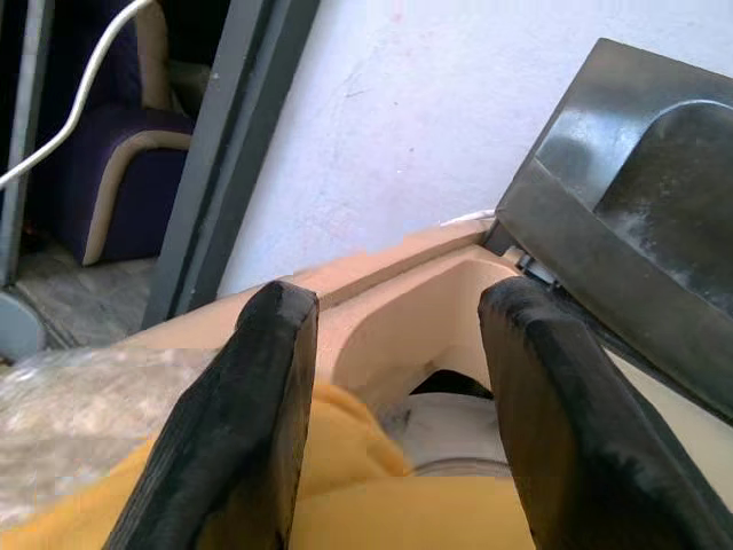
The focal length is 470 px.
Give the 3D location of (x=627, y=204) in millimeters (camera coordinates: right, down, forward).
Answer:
(184, -45, 333)

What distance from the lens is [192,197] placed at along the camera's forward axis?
67.5 centimetres

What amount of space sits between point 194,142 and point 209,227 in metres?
0.120

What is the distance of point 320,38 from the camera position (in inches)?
23.67

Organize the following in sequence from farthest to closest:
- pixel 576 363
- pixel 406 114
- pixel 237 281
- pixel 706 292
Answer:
pixel 237 281 → pixel 406 114 → pixel 706 292 → pixel 576 363

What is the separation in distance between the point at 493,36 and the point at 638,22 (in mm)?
138

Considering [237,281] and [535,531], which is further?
[237,281]

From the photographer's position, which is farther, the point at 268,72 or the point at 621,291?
the point at 268,72

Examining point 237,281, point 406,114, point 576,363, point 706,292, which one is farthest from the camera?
point 237,281

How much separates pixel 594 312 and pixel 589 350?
1.010 ft

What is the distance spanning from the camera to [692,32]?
1.417 ft

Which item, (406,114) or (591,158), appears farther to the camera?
(406,114)

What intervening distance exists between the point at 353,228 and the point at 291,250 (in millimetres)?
108

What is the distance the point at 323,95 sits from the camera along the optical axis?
61.2cm

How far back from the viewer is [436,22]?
541 mm

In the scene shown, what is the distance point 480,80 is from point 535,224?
230 millimetres

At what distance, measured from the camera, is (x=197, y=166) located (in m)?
0.657

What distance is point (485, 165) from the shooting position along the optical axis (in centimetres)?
53.7

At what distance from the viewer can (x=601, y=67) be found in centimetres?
35.9

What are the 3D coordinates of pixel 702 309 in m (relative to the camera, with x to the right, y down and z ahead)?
(0.217, 0.028, 0.305)

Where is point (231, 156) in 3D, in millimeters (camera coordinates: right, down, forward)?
(-186, -152, 641)

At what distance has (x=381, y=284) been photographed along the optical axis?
283mm

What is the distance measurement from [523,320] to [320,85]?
0.594 m
